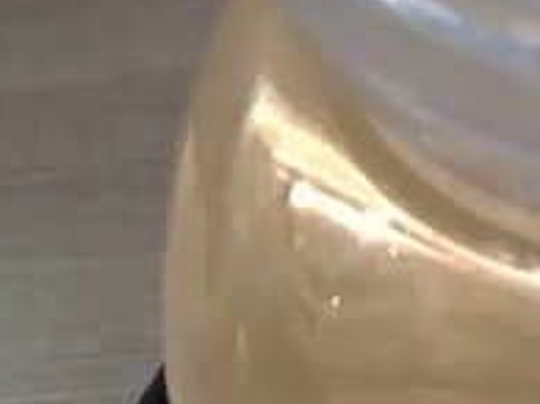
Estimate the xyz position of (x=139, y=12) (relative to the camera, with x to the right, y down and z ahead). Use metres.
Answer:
(-0.036, -0.055, 0.280)

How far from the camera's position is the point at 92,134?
263 mm

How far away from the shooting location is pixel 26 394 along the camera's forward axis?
0.23 m

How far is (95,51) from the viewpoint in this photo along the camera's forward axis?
0.28m

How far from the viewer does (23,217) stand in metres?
0.25

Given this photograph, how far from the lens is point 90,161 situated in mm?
259

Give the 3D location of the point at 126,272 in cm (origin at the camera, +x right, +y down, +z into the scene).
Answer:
(-3.5, 1.8, 24.3)

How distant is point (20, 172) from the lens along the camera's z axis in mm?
260

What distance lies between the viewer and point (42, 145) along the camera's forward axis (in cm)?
26.4

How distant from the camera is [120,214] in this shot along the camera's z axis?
25.0cm

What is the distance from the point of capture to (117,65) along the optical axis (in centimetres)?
27.2

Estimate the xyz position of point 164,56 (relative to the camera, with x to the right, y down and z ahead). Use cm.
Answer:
(-2.8, -4.1, 27.2)
